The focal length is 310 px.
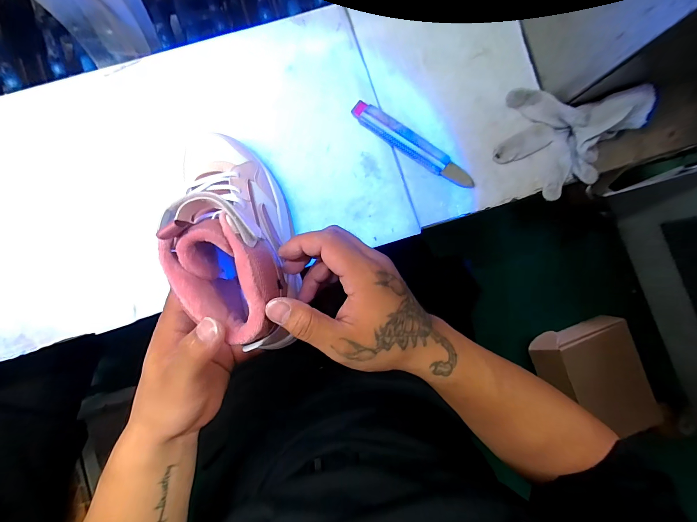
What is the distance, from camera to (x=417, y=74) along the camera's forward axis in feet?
1.232

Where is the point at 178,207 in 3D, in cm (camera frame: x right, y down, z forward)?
(-12.6, -4.0, 22.9)

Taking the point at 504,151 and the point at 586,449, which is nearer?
the point at 586,449

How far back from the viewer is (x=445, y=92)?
0.376 m

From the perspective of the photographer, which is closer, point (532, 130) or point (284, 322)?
point (284, 322)

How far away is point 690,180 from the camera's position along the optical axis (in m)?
0.781

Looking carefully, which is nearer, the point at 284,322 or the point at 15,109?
the point at 284,322

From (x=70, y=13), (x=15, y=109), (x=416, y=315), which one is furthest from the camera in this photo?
(x=15, y=109)

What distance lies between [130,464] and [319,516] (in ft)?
0.527

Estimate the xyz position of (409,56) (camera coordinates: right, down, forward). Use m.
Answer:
(0.075, -0.248, 0.375)

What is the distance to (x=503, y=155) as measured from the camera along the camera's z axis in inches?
14.66

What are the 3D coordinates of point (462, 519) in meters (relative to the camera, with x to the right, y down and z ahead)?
(0.089, 0.202, 0.242)

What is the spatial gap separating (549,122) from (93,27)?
20.78 inches

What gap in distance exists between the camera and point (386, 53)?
0.376m

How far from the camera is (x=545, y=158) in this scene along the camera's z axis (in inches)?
14.71

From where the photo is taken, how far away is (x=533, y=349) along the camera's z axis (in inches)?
42.21

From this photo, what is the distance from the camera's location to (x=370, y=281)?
0.223 m

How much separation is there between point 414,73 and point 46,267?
1.634ft

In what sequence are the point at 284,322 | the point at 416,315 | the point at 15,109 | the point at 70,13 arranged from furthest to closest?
the point at 15,109
the point at 70,13
the point at 416,315
the point at 284,322

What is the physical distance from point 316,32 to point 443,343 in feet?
1.250

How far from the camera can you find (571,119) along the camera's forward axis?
0.360m

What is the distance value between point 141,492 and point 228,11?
1.797 feet

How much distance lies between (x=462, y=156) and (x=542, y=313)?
994mm
